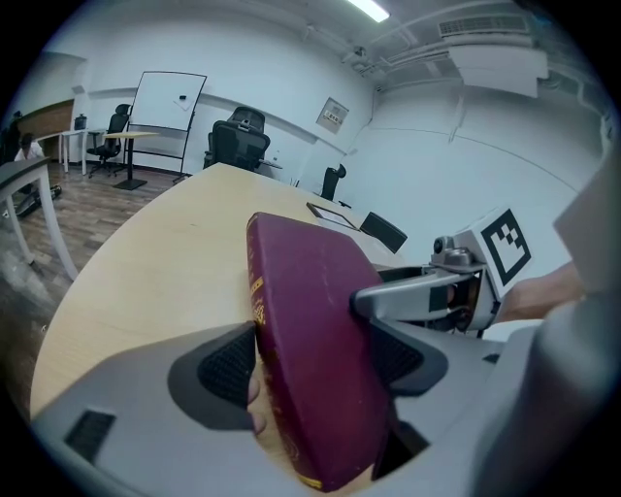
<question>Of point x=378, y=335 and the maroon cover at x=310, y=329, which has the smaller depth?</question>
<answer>point x=378, y=335</answer>
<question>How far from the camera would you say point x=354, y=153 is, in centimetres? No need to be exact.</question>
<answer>240</answer>
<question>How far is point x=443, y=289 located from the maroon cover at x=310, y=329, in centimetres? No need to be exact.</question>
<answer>11</answer>
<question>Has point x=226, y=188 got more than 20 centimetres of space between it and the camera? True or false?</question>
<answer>true</answer>
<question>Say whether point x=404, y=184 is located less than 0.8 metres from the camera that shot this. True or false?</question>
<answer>false</answer>
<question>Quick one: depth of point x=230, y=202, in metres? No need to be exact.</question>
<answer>0.32</answer>
